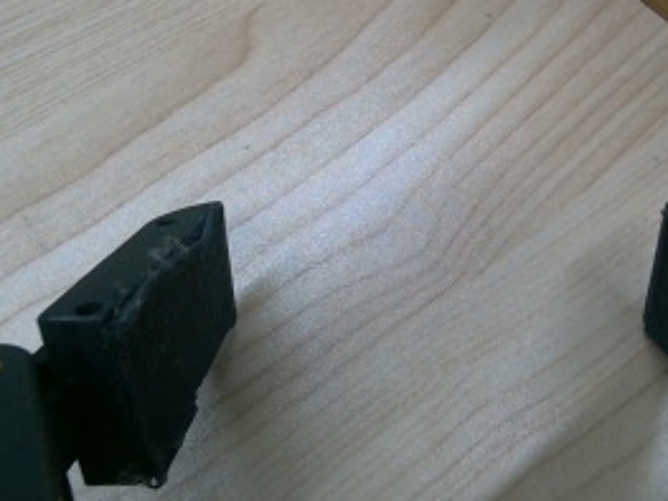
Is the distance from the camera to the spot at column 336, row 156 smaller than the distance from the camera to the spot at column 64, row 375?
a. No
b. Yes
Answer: a. No
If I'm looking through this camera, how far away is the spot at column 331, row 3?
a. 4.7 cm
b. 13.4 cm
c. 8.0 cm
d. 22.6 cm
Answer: b. 13.4 cm
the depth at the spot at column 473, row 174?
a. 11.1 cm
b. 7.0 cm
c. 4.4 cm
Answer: a. 11.1 cm
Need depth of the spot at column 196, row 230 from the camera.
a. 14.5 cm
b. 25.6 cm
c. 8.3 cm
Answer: c. 8.3 cm
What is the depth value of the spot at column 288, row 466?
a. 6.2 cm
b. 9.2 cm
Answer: b. 9.2 cm
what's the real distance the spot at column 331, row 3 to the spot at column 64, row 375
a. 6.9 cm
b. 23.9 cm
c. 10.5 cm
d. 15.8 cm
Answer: c. 10.5 cm
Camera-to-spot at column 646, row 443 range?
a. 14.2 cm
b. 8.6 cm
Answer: b. 8.6 cm
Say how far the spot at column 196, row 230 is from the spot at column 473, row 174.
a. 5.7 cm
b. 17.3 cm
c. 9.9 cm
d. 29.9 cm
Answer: a. 5.7 cm
